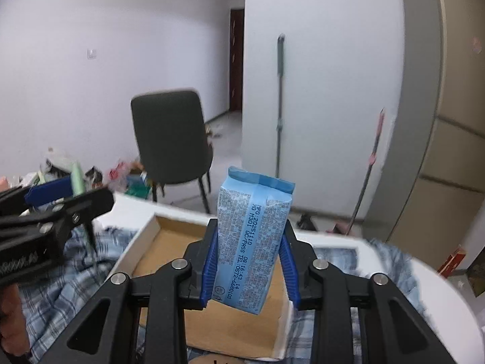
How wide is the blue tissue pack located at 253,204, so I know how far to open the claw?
Best guess: 3.2 centimeters.
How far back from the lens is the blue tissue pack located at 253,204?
The depth is 10.1 centimeters.
